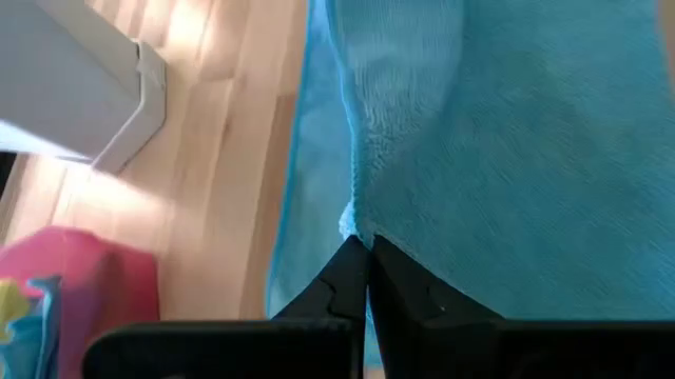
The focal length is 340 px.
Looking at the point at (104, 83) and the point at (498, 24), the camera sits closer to the point at (498, 24).
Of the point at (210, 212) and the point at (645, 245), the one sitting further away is the point at (210, 212).
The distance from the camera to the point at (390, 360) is 3.1 inches.
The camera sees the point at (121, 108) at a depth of 10.3 inches.
